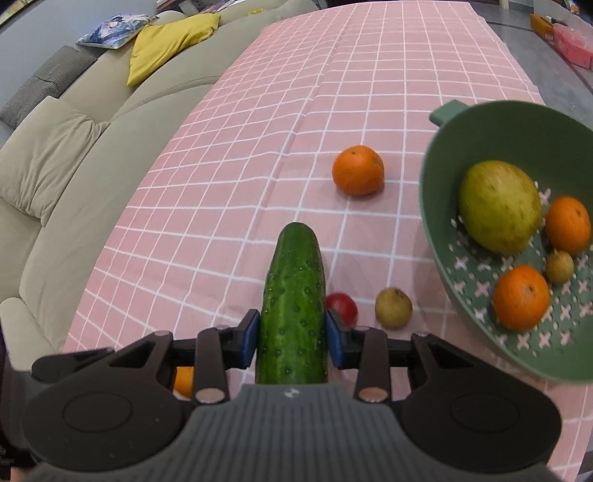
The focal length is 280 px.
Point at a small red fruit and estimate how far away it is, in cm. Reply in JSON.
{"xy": [338, 298], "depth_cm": 18.9}
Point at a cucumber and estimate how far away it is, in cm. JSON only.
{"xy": [291, 340], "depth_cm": 11.2}
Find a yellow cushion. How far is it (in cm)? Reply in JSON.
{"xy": [157, 44], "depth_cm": 89.1}
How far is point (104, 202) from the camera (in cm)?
46.4
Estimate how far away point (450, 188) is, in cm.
17.5
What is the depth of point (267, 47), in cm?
56.4
